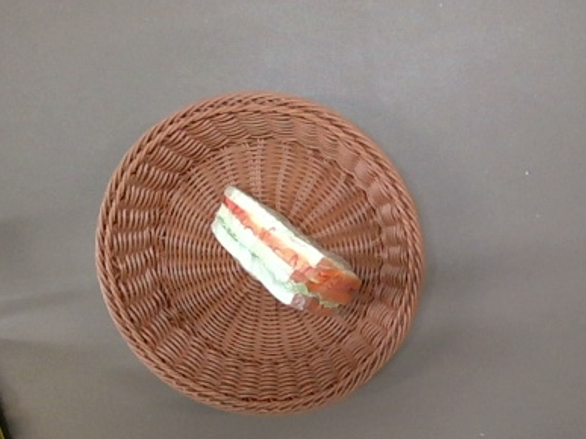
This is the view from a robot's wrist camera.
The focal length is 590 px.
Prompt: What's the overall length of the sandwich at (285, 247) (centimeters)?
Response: 14.8

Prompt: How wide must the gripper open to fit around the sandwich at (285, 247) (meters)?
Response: 0.052

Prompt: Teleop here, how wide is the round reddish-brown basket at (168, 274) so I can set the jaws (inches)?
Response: 11.5

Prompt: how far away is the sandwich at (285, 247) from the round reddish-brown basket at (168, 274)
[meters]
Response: 0.157

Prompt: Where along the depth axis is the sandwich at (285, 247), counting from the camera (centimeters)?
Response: 48.3

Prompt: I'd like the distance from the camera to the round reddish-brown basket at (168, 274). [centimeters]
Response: 57.2

